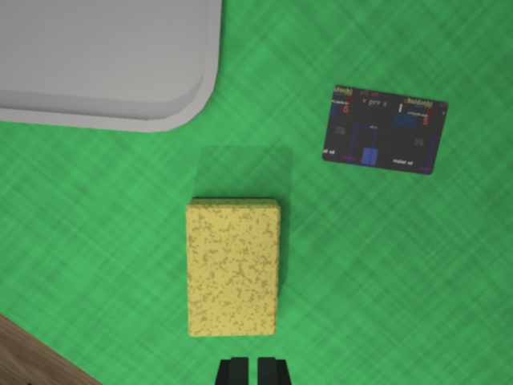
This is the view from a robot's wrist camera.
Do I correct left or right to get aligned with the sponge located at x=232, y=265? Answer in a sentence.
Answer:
Horizontally, the sponge located at x=232, y=265 is offset from the gripper to the left.
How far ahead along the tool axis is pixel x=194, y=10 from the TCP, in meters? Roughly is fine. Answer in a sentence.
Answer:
Along the tool axis, pixel x=194, y=10 sits beyond the tool tip by 0.13 m.
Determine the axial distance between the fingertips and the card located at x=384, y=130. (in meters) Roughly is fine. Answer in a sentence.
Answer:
For the fingertips to be even with the card located at x=384, y=130, the arm must advance 0.13 m.
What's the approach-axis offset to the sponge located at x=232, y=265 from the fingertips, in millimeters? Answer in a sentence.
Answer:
In the pointing direction, the distance still to close between the jaws and the sponge located at x=232, y=265 is 99 mm.
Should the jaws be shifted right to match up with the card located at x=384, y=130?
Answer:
yes
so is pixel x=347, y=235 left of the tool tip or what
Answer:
no
